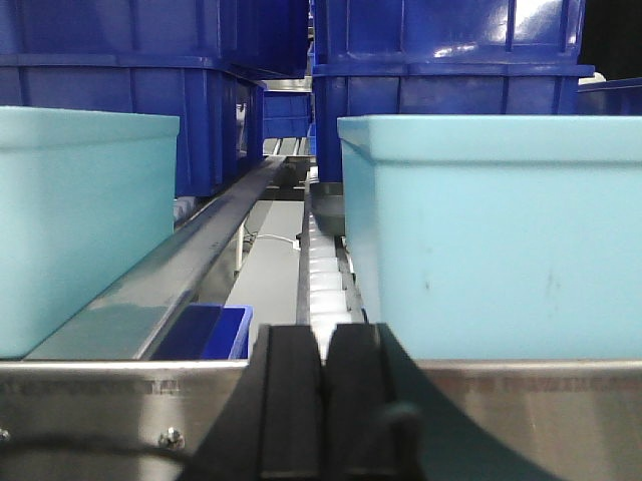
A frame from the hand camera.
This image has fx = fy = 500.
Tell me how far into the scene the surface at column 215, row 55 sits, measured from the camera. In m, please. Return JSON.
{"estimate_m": 0.593}
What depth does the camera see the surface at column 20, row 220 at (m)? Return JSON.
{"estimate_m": 0.238}
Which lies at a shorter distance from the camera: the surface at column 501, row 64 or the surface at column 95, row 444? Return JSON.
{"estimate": "surface at column 95, row 444"}
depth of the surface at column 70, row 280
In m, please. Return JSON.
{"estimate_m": 0.270}
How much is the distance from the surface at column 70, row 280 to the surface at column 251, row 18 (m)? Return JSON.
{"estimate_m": 0.542}
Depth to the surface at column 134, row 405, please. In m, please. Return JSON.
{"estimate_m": 0.213}
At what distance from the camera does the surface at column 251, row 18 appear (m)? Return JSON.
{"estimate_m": 0.705}
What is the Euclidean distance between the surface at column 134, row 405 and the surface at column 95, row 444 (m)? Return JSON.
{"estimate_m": 0.021}
